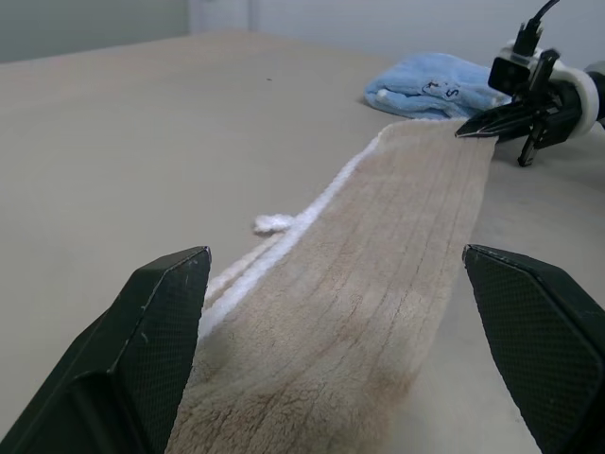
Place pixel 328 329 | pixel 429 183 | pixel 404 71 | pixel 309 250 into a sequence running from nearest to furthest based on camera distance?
pixel 328 329
pixel 309 250
pixel 429 183
pixel 404 71

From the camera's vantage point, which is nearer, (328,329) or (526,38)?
(328,329)

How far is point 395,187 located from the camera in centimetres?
29.8

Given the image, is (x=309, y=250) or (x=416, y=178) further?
(x=416, y=178)

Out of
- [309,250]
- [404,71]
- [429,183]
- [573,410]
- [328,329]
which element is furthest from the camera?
[404,71]

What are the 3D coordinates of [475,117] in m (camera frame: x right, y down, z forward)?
(0.178, -0.115, 0.381)

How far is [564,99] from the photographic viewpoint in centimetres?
35.0

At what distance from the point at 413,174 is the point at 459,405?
0.206 meters

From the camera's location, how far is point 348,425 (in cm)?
13.2

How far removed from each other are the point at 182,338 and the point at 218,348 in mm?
84

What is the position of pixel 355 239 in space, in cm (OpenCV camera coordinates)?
(3.4, 0.7, 23.7)

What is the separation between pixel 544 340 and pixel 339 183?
23.8 centimetres

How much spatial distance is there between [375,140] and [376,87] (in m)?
0.139

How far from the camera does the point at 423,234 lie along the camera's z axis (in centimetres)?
24.7

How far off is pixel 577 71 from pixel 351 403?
388mm

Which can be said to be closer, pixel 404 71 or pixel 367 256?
pixel 367 256

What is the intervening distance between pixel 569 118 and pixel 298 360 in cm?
35.9

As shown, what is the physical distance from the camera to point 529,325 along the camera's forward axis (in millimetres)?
74

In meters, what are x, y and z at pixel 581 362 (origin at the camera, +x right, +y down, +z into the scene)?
(0.046, 0.022, 0.060)

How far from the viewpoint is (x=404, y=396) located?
15.1 centimetres

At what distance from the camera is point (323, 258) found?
22.0 cm

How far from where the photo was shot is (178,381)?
7.7 cm

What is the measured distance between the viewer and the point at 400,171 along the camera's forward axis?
1.052ft
